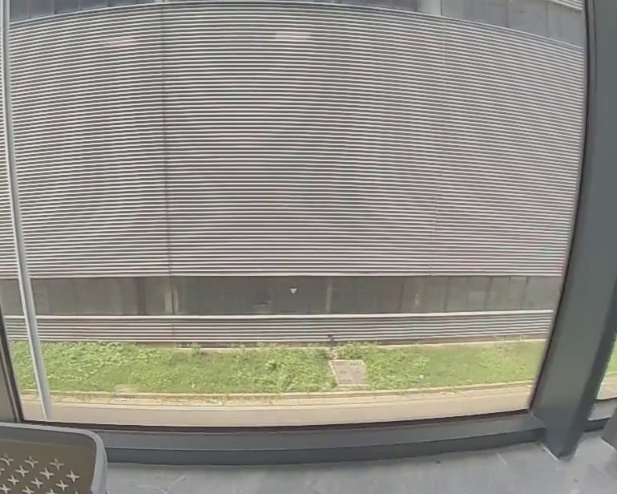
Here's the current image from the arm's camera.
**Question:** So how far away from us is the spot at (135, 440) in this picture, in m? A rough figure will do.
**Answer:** 0.87 m

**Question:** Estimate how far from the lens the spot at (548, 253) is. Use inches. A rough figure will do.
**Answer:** 41 in

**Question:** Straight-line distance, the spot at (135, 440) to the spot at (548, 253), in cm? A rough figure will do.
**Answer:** 113 cm

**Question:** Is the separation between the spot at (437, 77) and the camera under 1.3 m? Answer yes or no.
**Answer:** Yes

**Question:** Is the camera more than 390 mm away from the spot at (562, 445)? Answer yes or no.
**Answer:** Yes

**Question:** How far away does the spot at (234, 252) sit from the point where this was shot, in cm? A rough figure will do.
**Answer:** 87 cm

